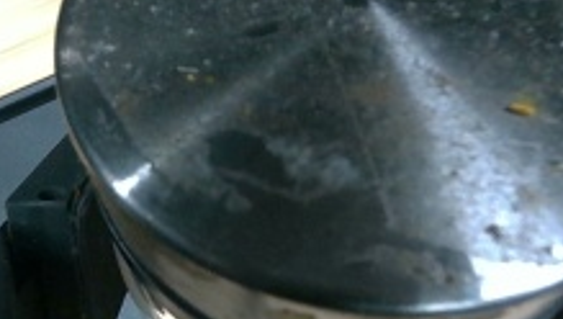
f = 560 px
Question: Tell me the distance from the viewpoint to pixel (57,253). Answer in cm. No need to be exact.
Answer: 8 centimetres.

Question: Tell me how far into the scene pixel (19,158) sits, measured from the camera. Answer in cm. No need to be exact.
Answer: 22 centimetres.

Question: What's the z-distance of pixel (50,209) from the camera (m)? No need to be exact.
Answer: 0.07 metres.

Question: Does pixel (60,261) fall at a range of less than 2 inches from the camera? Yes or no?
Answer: No.

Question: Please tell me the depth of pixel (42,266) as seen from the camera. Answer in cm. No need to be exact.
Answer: 8 centimetres.

